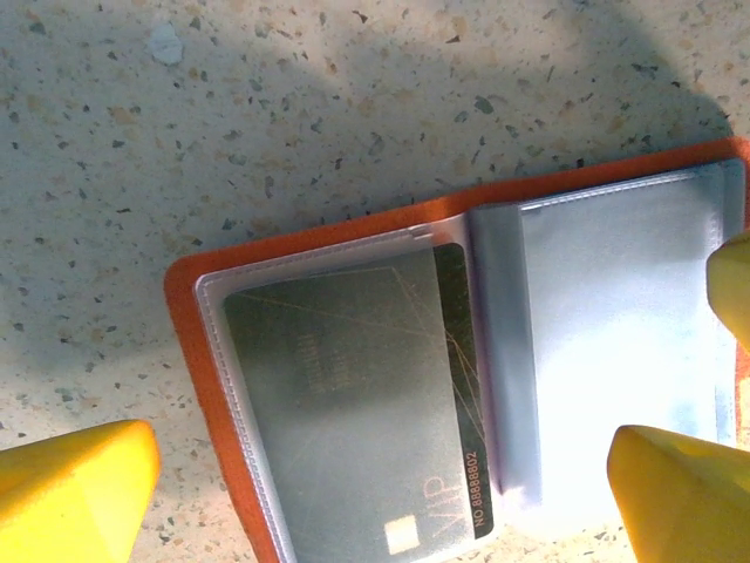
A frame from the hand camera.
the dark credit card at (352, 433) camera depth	4 inches.
